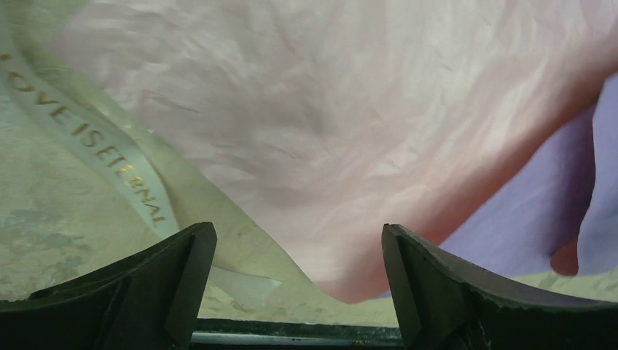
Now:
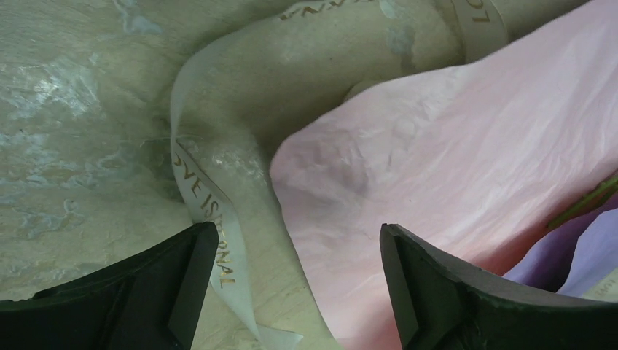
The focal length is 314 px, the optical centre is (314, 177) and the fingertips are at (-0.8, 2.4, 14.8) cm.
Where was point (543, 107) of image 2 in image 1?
out of view
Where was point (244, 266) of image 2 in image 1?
[167, 201]
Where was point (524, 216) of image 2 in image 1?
[516, 111]
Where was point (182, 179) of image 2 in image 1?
[31, 104]
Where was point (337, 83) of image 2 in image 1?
out of view
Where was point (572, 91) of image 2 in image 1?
out of view
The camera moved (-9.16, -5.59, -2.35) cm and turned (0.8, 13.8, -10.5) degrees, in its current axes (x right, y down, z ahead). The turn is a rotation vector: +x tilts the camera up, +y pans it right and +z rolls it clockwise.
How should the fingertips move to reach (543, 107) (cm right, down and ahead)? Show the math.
In image 1: out of view, so can't triangulate
Depth by eye ≈ 19.2 cm
Right of the camera ≈ 14.2 cm
Down from the camera ≈ -4.4 cm
From the fingertips = (right, down, depth) - fingertips = (14.2, -4.4, 19.2) - (-0.8, 2.4, 14.8) = (15.0, -6.8, 4.4) cm
Would the fingertips close on that exact spot? no
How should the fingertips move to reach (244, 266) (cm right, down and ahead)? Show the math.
In image 1: (167, 201)
Lens distortion: small
Without the rotation = (167, 201) rotated by (-0.8, -13.8, 10.5) degrees = (58, 170)
Parallax in x = 58 - 244 = -186 px
Pixels from centre = 58 - 314 = -256 px
Depth = (focal length × move right - pixels from centre × move ahead) / parallax = (314 × (-9.16) - (-256) × (-2.35)) / (-186) = (-2876.24 - 601.6) / (-186) = -3477.84 / (-186) = 18.7 cm
Right of the camera = (x - centre x) × depth / focal length = (244 - 314) × 18.7 / 314 = -4.2 cm
Down from the camera = (y - centre y) × depth / focal length = (266 - 177) × 18.7 / 314 = 5.3 cm
From the fingertips = (right, down, depth) - fingertips = (-4.2, 5.3, 18.7) - (-0.8, 2.4, 14.8) = (-3.4, 2.9, 3.9) cm
Would the fingertips close on that exact spot? no
